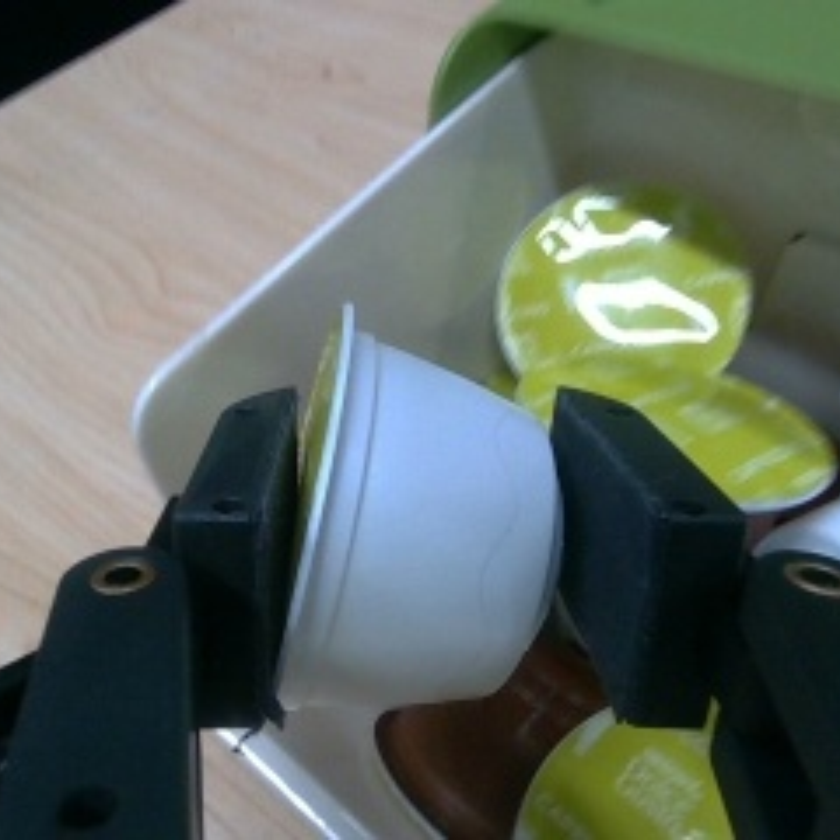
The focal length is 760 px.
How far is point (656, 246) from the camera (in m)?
0.168
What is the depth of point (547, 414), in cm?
12.1
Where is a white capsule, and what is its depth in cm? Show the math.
Position in the image: (414, 516)
Edges: (402, 704), (460, 377)
Apparent size = sqrt((460 - 402)^2 + (704 - 377)^2) = 332 px
Real size: about 3.8 cm
Distance = focal length * real size / apparent size = 760 * 3.8 / 332 = 8.7 cm
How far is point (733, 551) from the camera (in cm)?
7.1
